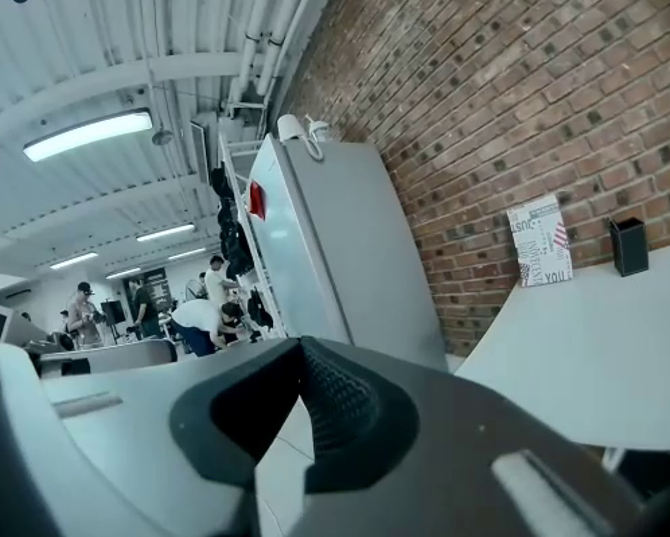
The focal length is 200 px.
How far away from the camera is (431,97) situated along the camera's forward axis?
2.061 ft

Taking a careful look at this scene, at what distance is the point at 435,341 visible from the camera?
914mm

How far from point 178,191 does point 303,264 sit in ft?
10.289

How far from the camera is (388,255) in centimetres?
80.0

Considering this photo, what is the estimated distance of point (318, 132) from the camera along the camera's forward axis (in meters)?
0.768

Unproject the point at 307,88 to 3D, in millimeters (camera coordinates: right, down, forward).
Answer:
(-162, -1327, 1150)

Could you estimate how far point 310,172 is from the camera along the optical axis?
2.137ft

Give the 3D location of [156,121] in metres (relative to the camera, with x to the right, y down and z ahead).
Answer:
(-1.530, -1.254, 1.073)

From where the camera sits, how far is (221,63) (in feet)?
3.083

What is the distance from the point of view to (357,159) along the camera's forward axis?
0.792 metres

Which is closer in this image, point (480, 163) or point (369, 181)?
point (480, 163)

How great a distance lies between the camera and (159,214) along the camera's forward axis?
2975 millimetres

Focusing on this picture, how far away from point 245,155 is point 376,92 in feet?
2.813

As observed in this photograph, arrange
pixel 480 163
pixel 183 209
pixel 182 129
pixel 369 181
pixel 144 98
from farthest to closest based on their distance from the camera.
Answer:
pixel 183 209 > pixel 182 129 > pixel 144 98 > pixel 369 181 > pixel 480 163

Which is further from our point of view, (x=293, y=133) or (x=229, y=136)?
(x=229, y=136)

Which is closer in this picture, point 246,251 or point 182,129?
point 246,251

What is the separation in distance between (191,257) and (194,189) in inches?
69.84

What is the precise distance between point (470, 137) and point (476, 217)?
0.975 ft

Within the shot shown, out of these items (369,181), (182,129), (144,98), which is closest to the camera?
(369,181)

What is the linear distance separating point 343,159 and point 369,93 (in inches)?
19.00

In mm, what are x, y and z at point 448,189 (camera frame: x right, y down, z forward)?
(475, -309, 757)

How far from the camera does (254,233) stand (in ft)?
3.345

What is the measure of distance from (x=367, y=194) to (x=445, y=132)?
16.03 inches
